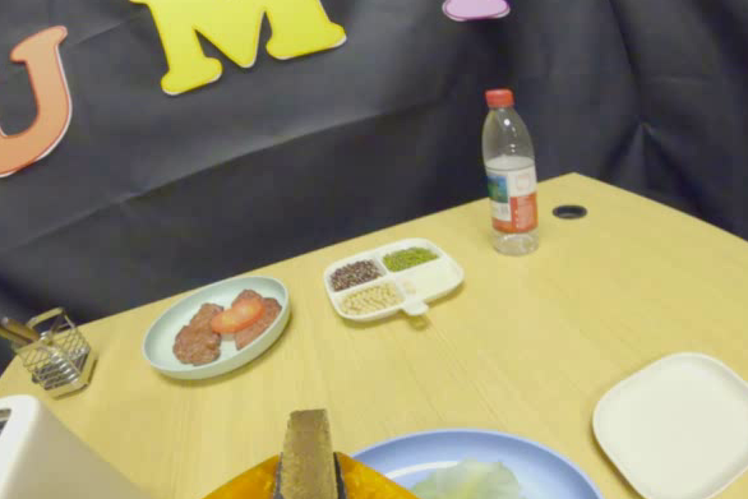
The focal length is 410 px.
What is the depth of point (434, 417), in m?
0.31
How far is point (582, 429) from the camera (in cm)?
24.5
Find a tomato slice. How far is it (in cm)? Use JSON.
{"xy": [236, 313], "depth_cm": 52.3}
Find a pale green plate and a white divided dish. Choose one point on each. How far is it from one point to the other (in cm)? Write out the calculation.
Pale green plate: pixel (160, 337), depth ≈ 52.7 cm
White divided dish: pixel (439, 278), depth ≈ 49.3 cm
Offset across the image ≈ 37.8 cm
Depth offset = 52.7 − 49.3 = 3.4 cm
Straight-line distance = √(offset across the image² + depth offset²) = √(37.8² + 3.4²) = 38.0 cm
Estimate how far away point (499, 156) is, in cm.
44.9
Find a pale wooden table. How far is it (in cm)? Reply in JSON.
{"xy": [520, 357], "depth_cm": 34.3}
